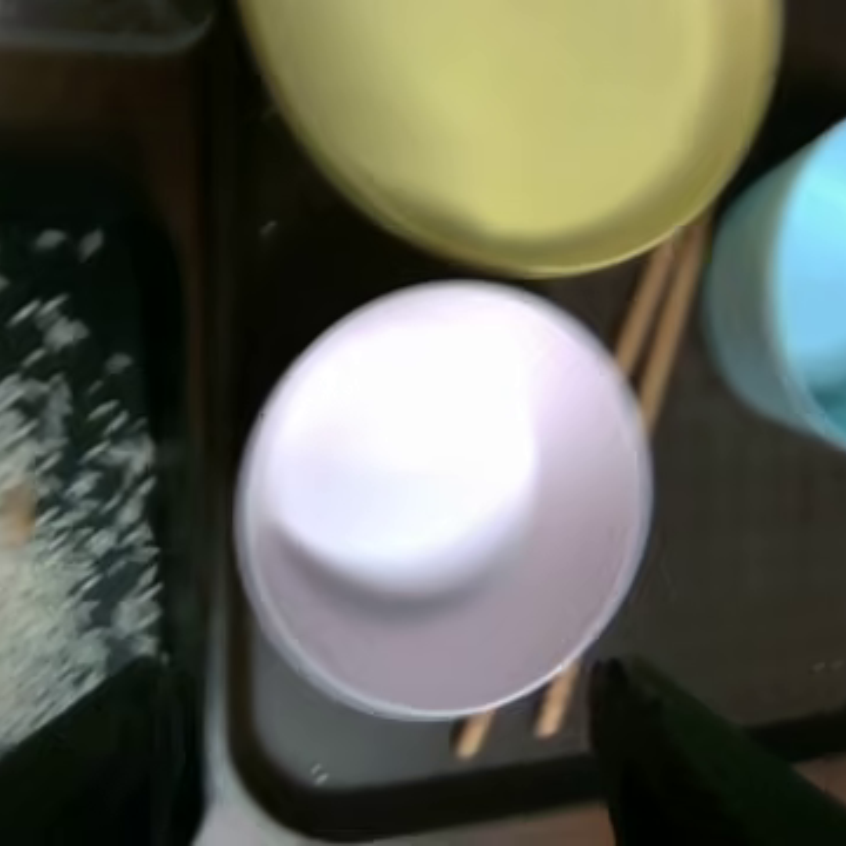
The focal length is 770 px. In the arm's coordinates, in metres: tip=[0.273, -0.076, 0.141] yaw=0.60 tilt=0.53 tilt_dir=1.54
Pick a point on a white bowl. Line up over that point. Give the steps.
White bowl: at (445, 497)
Spot straight below the gripper: (240, 541)
Gap right in the picture ≈ 0.073 m
Gap up in the picture ≈ 0.004 m
Picture right, in the arm's axes = (cos(yaw), sin(yaw)) = (cos(0.60), sin(0.60)) = (0.825, 0.565)
Picture up, in the arm's axes = (-sin(yaw), cos(yaw)) = (-0.565, 0.825)
Move = gap right × picture right + gap up × picture up = 0.073 × (0.825, 0.565) + 0.004 × (-0.565, 0.825) = (0.058, 0.045) m
Target = tip + move = (0.273, -0.076) + (0.058, 0.045) = (0.331, -0.031) m
Distance to move = √(0.058² + 0.045²) = 0.073 m
Lined up to begin with (within 0.02 m)? 0.073 ≥ 0.02, so no
